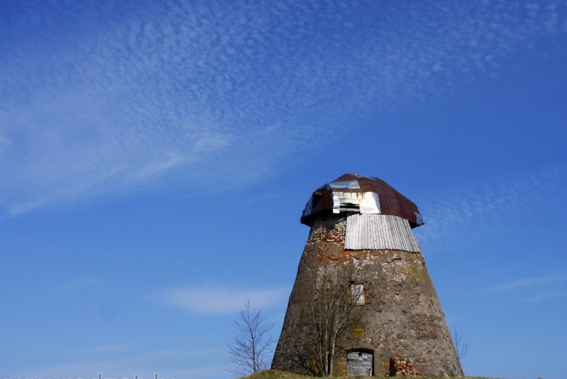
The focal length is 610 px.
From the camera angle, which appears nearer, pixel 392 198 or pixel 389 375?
pixel 389 375

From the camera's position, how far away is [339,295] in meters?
25.5

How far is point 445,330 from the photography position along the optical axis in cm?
2647

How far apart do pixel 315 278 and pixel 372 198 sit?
4568 mm

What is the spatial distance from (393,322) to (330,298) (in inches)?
108

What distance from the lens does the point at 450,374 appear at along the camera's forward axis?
81.9ft

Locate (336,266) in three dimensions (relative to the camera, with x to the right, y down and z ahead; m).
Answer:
(2.31, 3.35, 26.59)

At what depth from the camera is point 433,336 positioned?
25448 mm

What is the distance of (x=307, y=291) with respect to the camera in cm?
2690

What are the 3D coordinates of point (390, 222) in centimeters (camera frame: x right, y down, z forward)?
(489, 149, 2773)

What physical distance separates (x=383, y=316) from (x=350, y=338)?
1.64 metres

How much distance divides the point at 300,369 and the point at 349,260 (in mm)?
5038

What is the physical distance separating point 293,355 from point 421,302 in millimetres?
5921

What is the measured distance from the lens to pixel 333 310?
2493cm

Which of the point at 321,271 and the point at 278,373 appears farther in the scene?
the point at 321,271

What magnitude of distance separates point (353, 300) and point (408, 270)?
297 centimetres

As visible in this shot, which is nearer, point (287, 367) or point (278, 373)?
point (278, 373)

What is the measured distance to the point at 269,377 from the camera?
69.8 feet

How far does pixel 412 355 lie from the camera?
960 inches

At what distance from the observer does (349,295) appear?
25.7 meters

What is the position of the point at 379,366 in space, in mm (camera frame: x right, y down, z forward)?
(3783, 7001, 24071)
